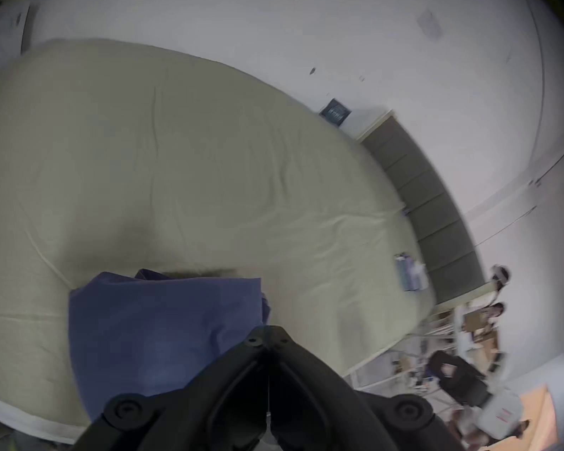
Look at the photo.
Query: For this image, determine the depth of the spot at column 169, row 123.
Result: 34.9 cm
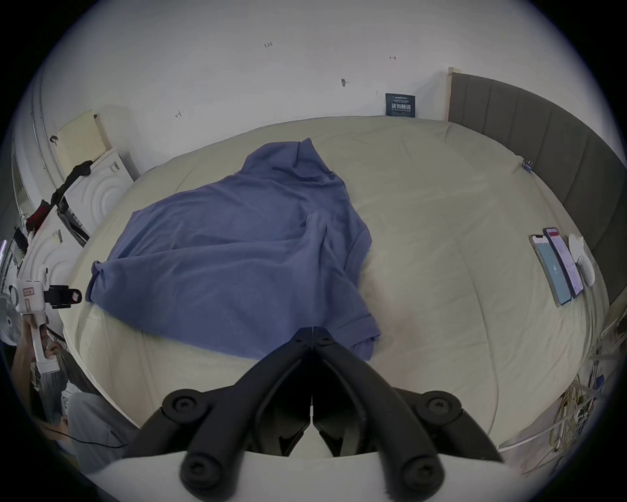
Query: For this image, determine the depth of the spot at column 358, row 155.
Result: 38.5 cm
